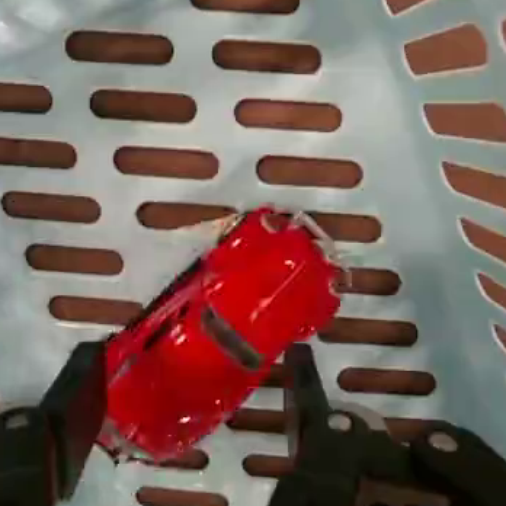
Query: Q: how far are the fingertips from the red toy car at pixel <224, 326>?
Result: 20 mm.
